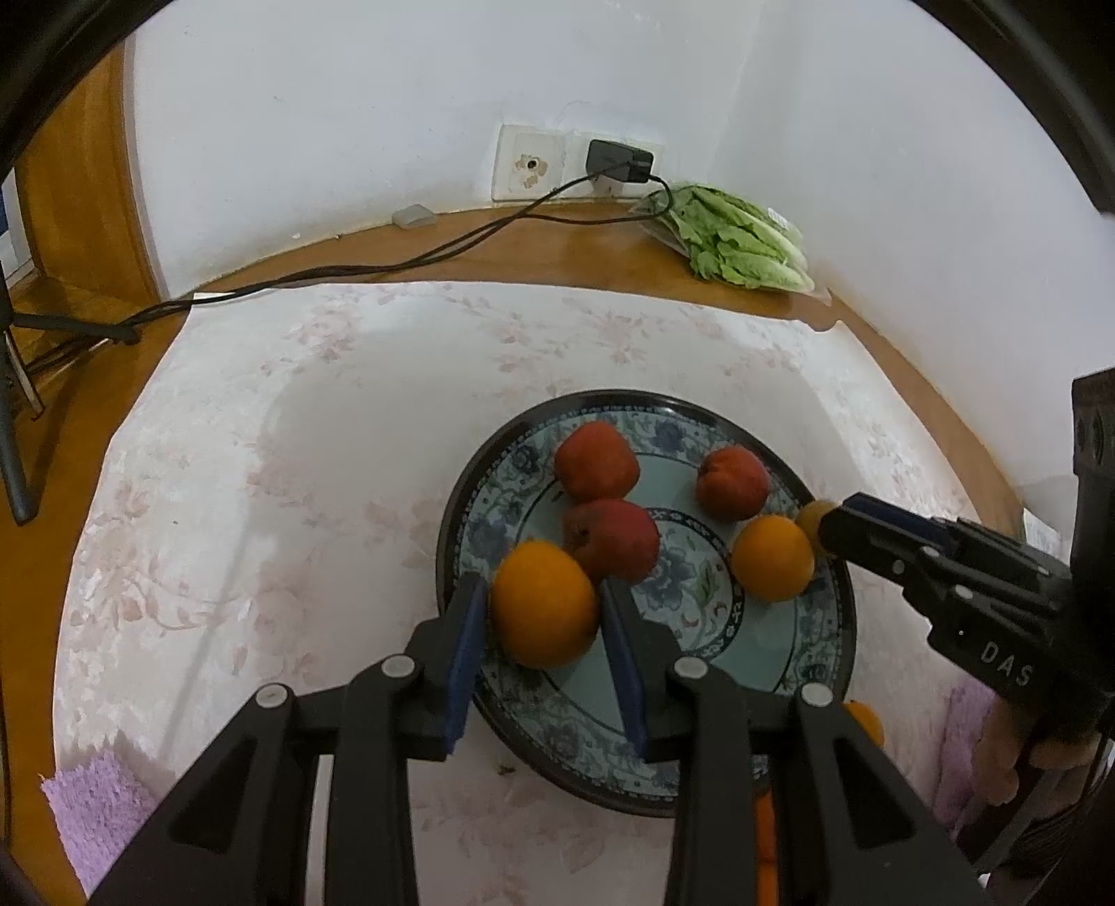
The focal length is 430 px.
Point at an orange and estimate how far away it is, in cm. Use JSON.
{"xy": [543, 599], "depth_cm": 10.7}
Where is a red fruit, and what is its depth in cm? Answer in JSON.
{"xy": [610, 536], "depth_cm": 13.0}
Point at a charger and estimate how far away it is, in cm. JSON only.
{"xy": [617, 162], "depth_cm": 36.5}
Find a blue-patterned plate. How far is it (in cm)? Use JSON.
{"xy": [559, 718], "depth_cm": 11.6}
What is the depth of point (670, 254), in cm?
38.6
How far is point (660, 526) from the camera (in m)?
0.170
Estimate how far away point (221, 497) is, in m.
0.143
